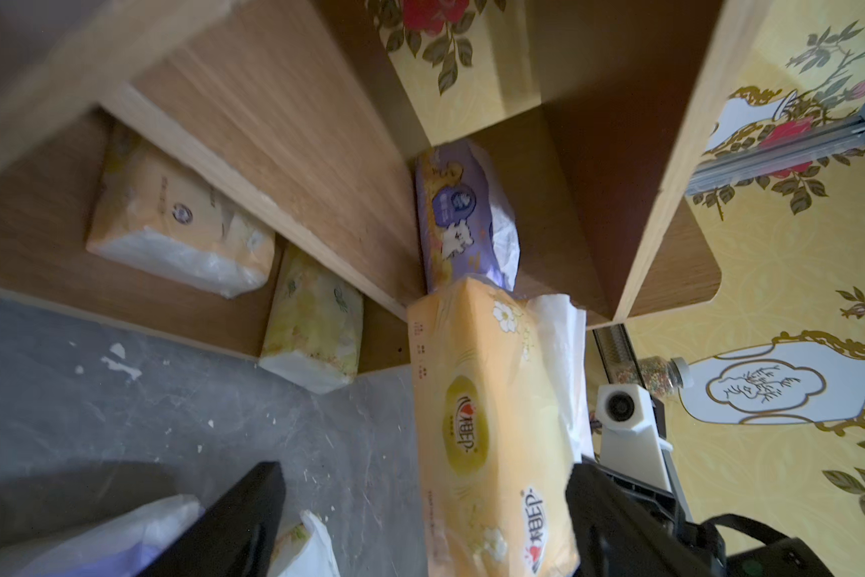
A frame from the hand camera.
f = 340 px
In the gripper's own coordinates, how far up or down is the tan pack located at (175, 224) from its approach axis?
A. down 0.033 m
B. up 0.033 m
B
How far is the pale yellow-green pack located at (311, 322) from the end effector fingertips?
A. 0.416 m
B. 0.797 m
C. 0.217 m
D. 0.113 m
C
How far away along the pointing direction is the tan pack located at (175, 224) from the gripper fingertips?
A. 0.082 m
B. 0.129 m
B
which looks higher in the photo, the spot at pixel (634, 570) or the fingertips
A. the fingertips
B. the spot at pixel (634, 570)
A
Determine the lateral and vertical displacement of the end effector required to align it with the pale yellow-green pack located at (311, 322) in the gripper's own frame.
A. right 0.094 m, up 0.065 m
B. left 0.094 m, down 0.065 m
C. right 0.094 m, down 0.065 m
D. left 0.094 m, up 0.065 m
B
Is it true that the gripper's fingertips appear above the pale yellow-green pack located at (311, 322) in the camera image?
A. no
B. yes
A
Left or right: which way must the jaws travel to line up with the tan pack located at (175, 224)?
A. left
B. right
A
